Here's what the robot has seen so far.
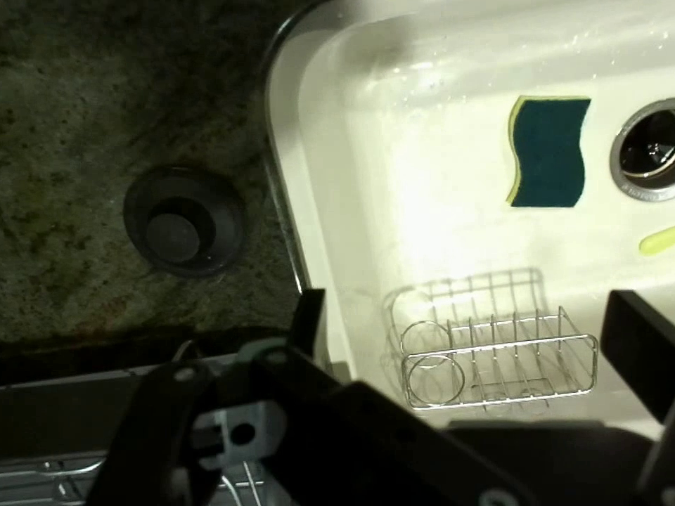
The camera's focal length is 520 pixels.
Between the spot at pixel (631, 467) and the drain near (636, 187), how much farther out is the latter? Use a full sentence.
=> Subtracting the depth of the spot at pixel (631, 467) from that of the drain near (636, 187) gives 46.9 centimetres.
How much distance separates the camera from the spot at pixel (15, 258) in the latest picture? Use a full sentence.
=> The camera is separated from the spot at pixel (15, 258) in the latest picture by 39.7 centimetres.
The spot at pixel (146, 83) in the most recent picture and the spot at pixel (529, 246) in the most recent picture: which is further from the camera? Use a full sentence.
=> Of the spot at pixel (146, 83) in the most recent picture and the spot at pixel (529, 246) in the most recent picture, the camera is farther from the spot at pixel (529, 246) in the most recent picture.
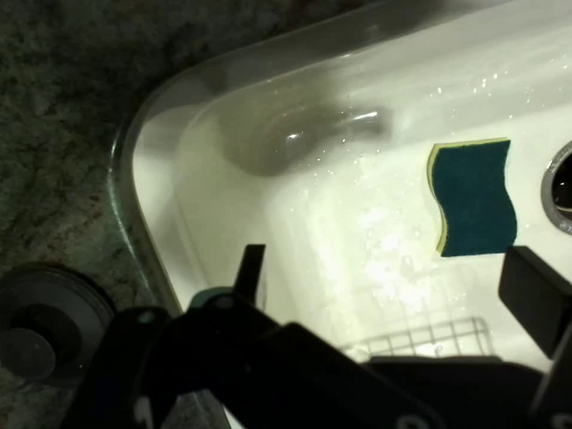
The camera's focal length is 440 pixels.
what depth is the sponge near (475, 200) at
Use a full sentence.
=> The distance from the camera to the sponge near (475, 200) is 44.0 centimetres.
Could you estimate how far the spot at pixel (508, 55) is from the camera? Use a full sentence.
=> Relative to the camera, the spot at pixel (508, 55) sits at a depth of 39.0 centimetres.
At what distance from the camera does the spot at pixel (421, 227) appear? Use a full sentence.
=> The distance between the lens and the spot at pixel (421, 227) is 45.8 centimetres.
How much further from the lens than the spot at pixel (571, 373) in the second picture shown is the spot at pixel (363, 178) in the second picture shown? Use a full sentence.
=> With the spot at pixel (571, 373) in the second picture shown set to zero depth, the spot at pixel (363, 178) in the second picture shown sits at 36.4 centimetres.
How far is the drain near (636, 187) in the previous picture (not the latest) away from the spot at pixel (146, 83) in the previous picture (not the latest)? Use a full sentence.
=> Taking depth into account, the drain near (636, 187) in the previous picture (not the latest) and the spot at pixel (146, 83) in the previous picture (not the latest) are 50.1 centimetres apart.
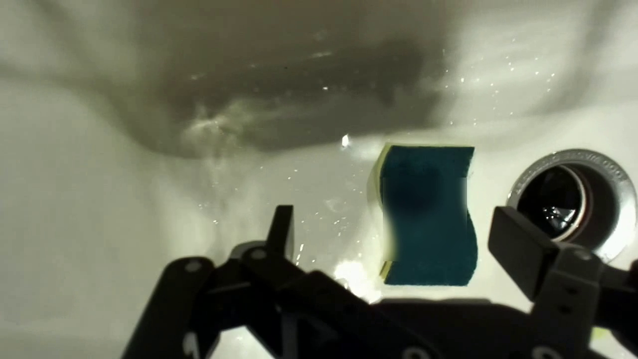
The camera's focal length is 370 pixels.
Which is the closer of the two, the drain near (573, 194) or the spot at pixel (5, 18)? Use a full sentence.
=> In the depth comparison of the drain near (573, 194) and the spot at pixel (5, 18), the closer one is the spot at pixel (5, 18).
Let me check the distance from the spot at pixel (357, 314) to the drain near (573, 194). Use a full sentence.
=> Measured in 3D, the distance from the spot at pixel (357, 314) to the drain near (573, 194) is 32.0 centimetres.
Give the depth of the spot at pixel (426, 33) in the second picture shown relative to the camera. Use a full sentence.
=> The distance from the camera to the spot at pixel (426, 33) in the second picture shown is 37.5 centimetres.
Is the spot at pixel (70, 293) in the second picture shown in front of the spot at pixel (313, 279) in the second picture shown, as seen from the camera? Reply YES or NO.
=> YES
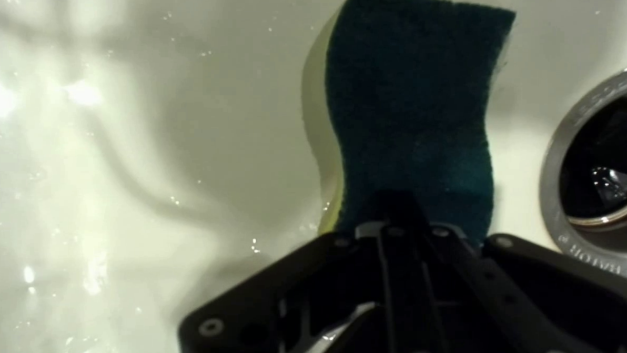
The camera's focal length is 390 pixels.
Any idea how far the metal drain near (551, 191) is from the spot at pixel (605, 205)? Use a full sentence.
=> The metal drain near (551, 191) and the spot at pixel (605, 205) sit about 4.2 centimetres from each other.
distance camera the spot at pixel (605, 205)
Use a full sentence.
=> The spot at pixel (605, 205) sits 20.5 centimetres from the camera.
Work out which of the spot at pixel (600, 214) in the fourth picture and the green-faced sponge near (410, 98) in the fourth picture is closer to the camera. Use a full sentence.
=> Of the spot at pixel (600, 214) in the fourth picture and the green-faced sponge near (410, 98) in the fourth picture, the one in front from the camera's view is the green-faced sponge near (410, 98) in the fourth picture.
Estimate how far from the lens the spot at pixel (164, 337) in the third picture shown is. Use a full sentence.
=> In camera coordinates, the spot at pixel (164, 337) in the third picture shown has a depth of 8.1 centimetres.
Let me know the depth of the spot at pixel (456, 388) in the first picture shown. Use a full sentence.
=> The range from the camera to the spot at pixel (456, 388) in the first picture shown is 55.7 centimetres.
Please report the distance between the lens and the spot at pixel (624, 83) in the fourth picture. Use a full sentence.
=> In camera coordinates, the spot at pixel (624, 83) in the fourth picture has a depth of 17.6 centimetres.
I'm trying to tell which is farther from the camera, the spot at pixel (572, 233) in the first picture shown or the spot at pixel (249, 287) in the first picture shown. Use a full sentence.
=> For the spot at pixel (572, 233) in the first picture shown versus the spot at pixel (249, 287) in the first picture shown, the deeper object is the spot at pixel (572, 233) in the first picture shown.
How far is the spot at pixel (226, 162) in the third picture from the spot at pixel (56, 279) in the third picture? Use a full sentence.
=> A string stretched from the spot at pixel (226, 162) in the third picture to the spot at pixel (56, 279) in the third picture would measure 14.1 centimetres.
